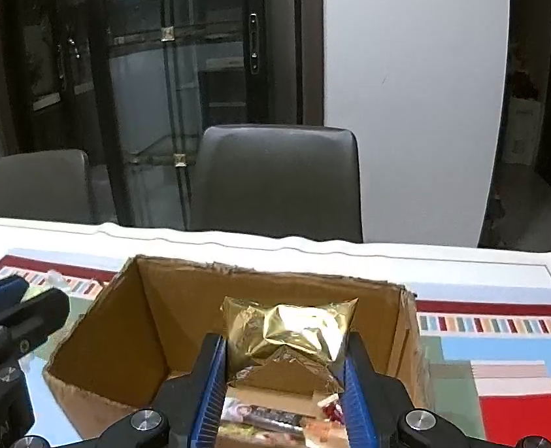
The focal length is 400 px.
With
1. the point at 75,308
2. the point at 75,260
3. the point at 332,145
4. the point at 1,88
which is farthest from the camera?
the point at 1,88

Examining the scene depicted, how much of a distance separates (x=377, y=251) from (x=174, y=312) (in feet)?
1.196

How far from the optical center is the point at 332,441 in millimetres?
277

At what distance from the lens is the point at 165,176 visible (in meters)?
1.663

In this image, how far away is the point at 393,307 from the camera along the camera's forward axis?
296 mm

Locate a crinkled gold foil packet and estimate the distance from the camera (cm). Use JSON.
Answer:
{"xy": [289, 331], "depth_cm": 12.2}

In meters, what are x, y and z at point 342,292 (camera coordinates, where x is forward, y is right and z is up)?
(0.301, 0.051, -0.052)

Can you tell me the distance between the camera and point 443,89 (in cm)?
115.3

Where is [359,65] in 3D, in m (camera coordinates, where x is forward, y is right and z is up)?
(1.180, 0.262, 0.497)

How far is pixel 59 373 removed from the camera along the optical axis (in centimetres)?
23.2

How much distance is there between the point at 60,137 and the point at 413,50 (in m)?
1.817

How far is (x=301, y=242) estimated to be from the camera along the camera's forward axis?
645 millimetres

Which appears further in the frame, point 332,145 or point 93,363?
point 332,145

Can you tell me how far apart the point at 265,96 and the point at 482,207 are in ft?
2.847

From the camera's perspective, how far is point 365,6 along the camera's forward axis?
3.560 ft

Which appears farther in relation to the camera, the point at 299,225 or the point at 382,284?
the point at 299,225

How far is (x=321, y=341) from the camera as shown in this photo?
118mm

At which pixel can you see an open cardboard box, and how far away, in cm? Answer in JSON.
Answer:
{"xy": [119, 328], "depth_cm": 31.2}

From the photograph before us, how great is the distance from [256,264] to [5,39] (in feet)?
6.003
